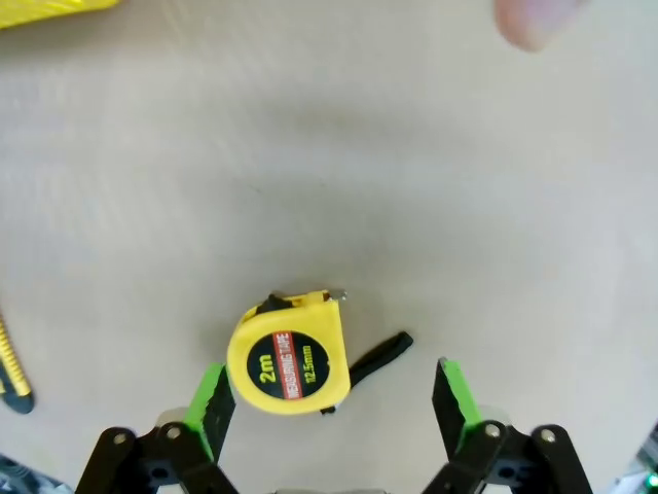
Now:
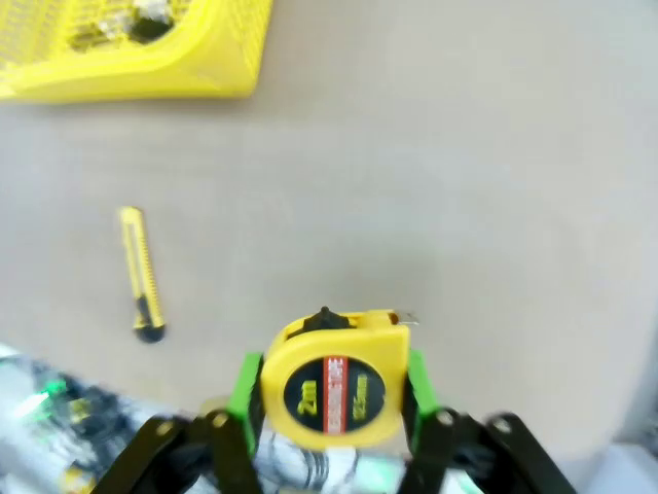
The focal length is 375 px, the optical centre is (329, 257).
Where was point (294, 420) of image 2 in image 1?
moved
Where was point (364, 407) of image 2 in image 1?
moved
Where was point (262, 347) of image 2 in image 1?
hidden
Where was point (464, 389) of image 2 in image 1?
hidden
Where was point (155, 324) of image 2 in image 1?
[20, 392]
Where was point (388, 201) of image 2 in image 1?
[376, 201]
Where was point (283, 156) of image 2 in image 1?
[171, 115]
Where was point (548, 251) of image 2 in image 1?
[609, 282]
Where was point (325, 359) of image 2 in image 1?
moved
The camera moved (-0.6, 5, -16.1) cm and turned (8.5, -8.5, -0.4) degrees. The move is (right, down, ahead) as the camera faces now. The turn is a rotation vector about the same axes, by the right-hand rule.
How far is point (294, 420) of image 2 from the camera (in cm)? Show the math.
In image 1: it moved, so can't triangulate
Estimated depth ≈ 12.4 cm
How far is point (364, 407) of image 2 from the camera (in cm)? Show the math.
In image 1: it moved, so can't triangulate
Estimated depth ≈ 12.4 cm
